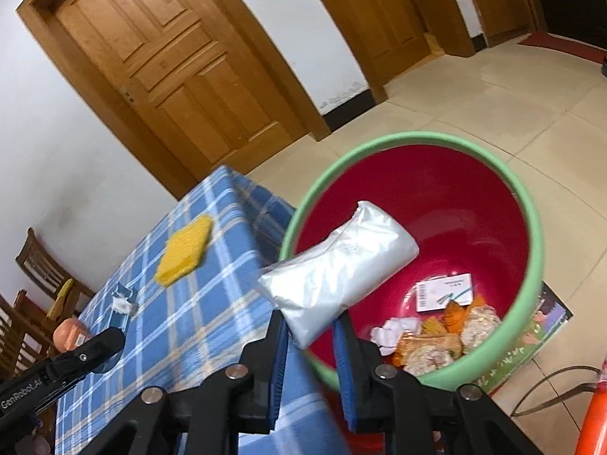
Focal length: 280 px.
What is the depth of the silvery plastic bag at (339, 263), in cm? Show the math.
Physical span ≈ 5.9 cm
Edge pixels: (281, 311), (394, 219)
Apparent span = √((394 - 281)² + (311 - 219)²) = 146 px
Depth = focal length × physical span / apparent span = 280 × 5.9 / 146 = 11.3 cm
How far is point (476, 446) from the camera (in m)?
0.045
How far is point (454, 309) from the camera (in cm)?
35.6
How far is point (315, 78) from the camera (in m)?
1.362
